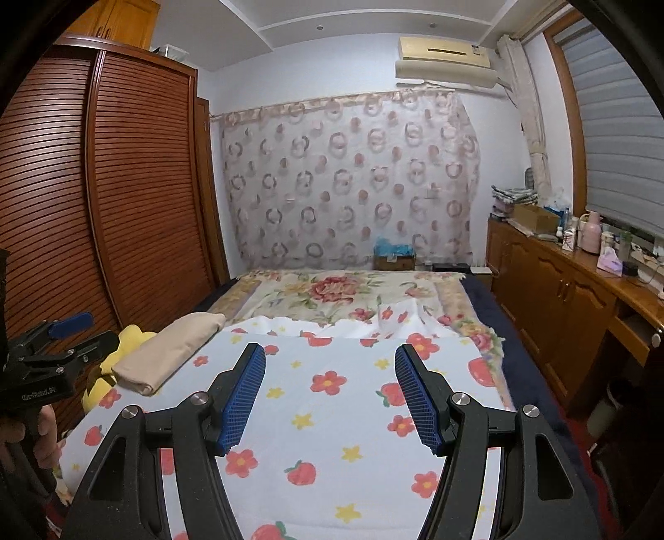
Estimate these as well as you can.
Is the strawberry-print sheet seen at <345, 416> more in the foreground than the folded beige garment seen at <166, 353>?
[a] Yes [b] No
[a] Yes
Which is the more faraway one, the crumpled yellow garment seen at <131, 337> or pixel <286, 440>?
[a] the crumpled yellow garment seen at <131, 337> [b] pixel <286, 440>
[a] the crumpled yellow garment seen at <131, 337>
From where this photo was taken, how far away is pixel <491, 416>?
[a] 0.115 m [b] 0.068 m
[b] 0.068 m
